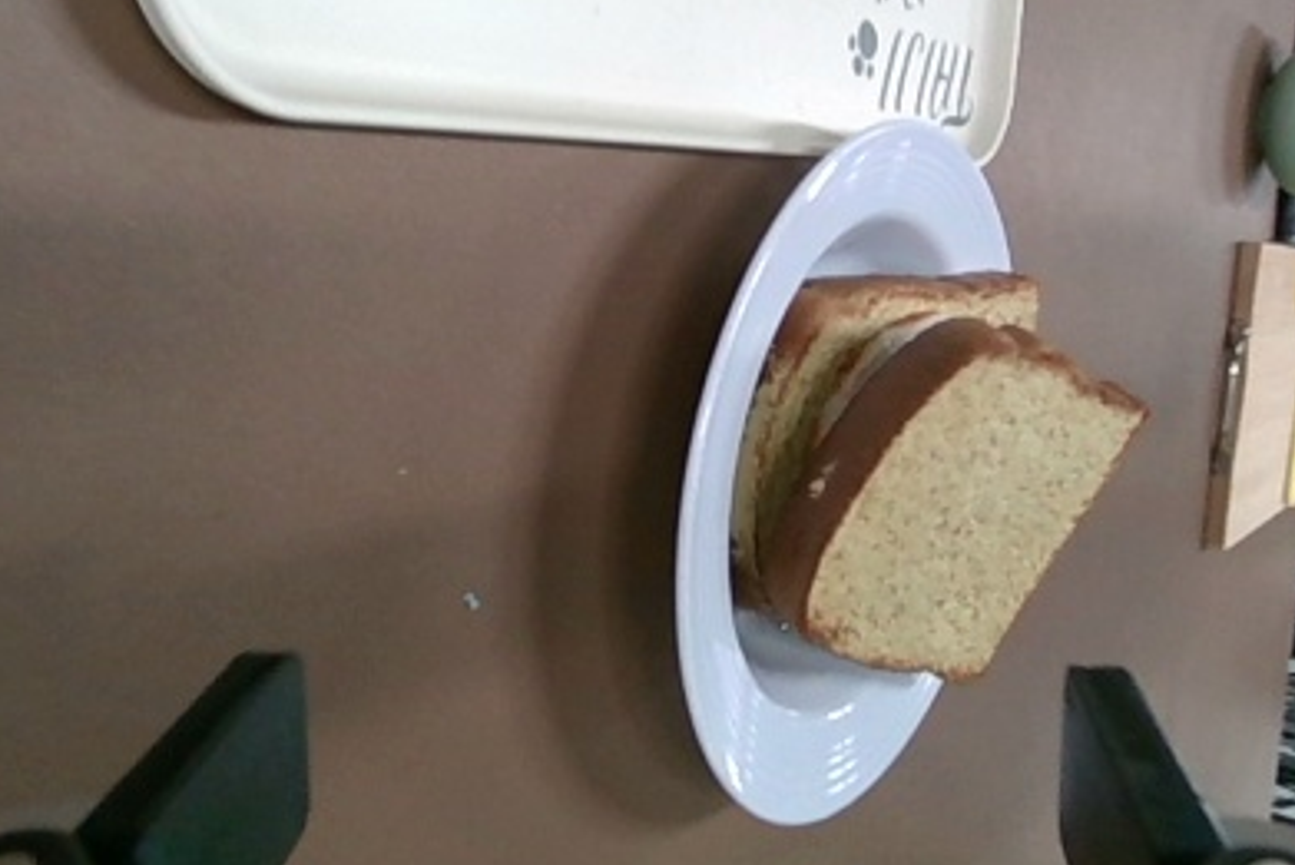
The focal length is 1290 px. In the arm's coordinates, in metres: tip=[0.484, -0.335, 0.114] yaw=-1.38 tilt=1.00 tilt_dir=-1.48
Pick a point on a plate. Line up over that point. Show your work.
Plate: at (750, 717)
Where the gripper would land: (147, 543)
Gap right in the picture ≈ 0.155 m
Gap up in the picture ≈ -0.102 m
Picture right, in the arm's axes = (cos(yaw), sin(yaw)) = (cos(-1.38), sin(-1.38)) = (0.190, -0.982)
Picture up, in the arm's axes = (-sin(yaw), cos(yaw)) = (0.982, 0.190)
Move = gap right × picture right + gap up × picture up = 0.155 × (0.190, -0.982) + (-0.102) × (0.982, 0.190) = (-0.071, -0.172) m
Target = tip + move = (0.484, -0.335) + (-0.071, -0.172) = (0.413, -0.507) m
Length of the move = √((-0.071)² + (-0.172)²) = 0.186 m
Lined up before moving (within 0.02 m)? 0.186 ≥ 0.02, so no
